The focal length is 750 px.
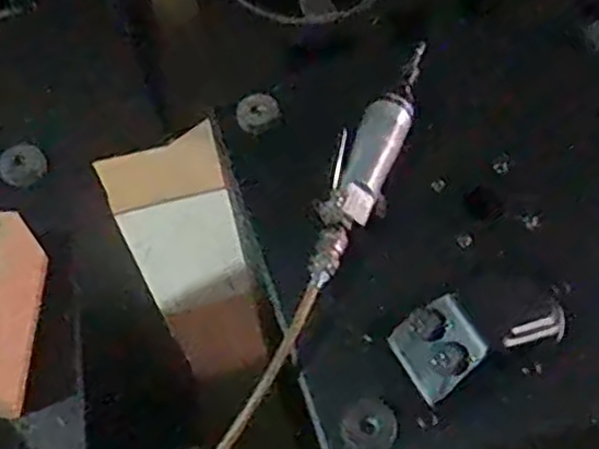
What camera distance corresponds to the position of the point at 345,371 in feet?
1.826

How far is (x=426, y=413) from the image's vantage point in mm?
540

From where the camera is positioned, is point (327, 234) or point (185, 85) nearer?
point (327, 234)

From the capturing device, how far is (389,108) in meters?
0.643

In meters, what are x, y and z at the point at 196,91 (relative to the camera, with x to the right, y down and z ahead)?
(-0.199, -0.258, 1.459)

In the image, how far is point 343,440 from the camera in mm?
530

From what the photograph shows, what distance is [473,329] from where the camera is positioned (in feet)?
1.753

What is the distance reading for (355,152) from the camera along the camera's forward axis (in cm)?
62.8

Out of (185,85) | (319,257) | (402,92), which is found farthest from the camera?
(185,85)

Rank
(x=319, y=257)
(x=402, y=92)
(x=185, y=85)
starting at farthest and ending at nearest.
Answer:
(x=185, y=85), (x=402, y=92), (x=319, y=257)

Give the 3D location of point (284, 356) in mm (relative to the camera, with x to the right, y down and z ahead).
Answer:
(-11, 101, 568)

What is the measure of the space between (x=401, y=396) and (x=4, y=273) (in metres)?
0.311

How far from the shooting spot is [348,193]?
23.80 inches

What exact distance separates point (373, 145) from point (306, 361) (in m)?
0.192

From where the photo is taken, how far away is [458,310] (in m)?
0.541

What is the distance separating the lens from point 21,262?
1.923ft

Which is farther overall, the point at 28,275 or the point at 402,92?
the point at 402,92

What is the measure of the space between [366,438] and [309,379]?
0.199ft

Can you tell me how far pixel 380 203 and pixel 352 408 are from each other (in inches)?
6.84

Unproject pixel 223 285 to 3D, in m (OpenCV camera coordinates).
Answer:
(-0.115, 0.094, 1.141)

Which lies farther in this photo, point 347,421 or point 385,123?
point 385,123

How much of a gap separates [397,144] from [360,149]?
0.034 m

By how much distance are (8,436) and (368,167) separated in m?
0.349
